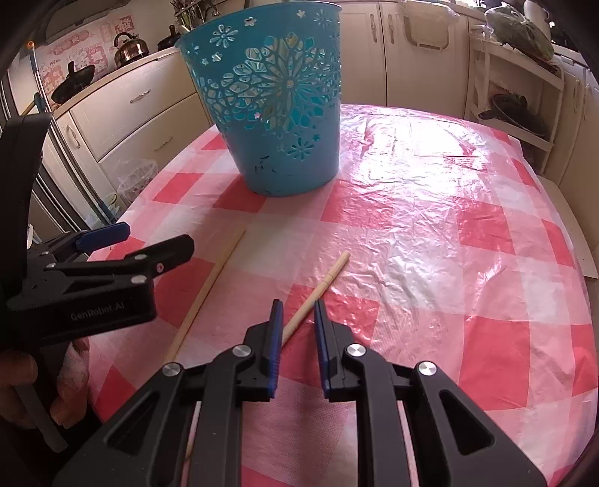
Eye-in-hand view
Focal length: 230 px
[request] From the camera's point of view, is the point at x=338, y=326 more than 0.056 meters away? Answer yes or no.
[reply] Yes
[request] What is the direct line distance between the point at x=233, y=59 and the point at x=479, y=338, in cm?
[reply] 21.8 centimeters
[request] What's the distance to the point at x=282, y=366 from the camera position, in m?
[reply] 0.112 meters
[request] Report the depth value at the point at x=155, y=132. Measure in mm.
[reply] 951 millimeters
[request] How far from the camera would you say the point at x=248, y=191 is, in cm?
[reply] 21.5 centimeters
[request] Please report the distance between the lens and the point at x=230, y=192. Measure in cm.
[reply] 21.9 centimeters
